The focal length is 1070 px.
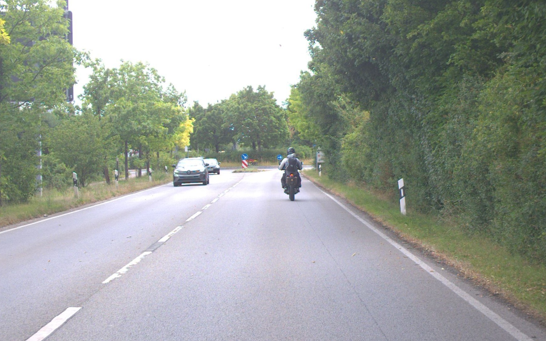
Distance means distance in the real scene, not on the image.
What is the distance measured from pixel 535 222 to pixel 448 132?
684cm

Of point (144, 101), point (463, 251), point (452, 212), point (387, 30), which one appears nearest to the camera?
point (463, 251)

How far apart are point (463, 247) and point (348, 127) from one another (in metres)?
33.6

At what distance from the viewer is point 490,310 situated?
34.4 ft

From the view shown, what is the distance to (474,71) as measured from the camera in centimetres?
1862

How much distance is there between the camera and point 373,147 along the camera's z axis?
3979 cm

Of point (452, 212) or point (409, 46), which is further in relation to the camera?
point (452, 212)

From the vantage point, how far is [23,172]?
34.2 metres

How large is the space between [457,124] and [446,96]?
156 centimetres

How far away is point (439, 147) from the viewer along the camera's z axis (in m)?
23.0

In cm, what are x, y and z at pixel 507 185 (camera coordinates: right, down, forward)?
(366, 23, 1669)

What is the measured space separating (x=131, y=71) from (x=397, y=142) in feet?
125

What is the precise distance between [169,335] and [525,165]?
7.23 metres

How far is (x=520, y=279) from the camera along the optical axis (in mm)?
12649

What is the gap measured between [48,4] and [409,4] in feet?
51.0

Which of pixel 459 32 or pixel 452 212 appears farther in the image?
pixel 452 212

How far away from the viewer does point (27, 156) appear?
1344 inches

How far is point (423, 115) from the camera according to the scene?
24.3m

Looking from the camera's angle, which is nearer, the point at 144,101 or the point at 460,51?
the point at 460,51

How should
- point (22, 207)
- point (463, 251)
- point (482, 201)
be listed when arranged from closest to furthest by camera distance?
point (463, 251) < point (482, 201) < point (22, 207)

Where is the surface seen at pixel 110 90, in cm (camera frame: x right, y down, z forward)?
(-861, -422, 5661)

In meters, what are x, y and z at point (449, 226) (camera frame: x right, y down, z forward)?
(3.36, 1.06, 20.38)

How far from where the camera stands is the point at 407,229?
21288 millimetres
